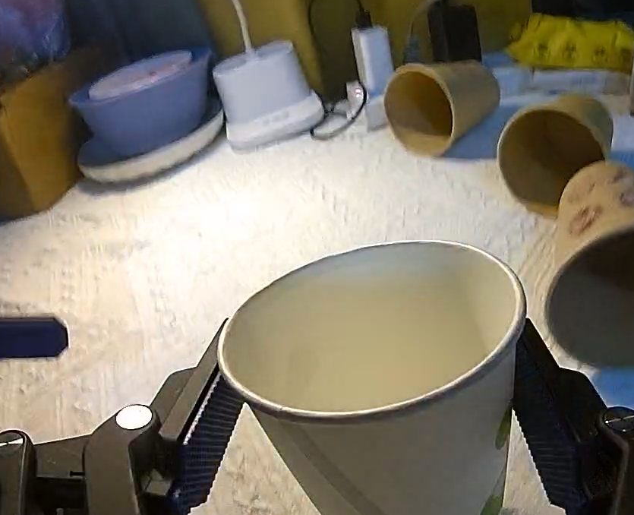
The distance from the camera to the spot at (175, 285) is 29.4 centimeters.
Between the spot at (581, 232) and the spot at (111, 163), the nearer to the camera turns out to be the spot at (581, 232).
By my estimate, the spot at (605, 96) is 35.8 centimeters from the camera.
The distance from the camera to the spot at (328, 342) is 13.2 centimeters.
The vector from the spot at (111, 163) to the spot at (605, 96) has a length of 48.9 centimeters.
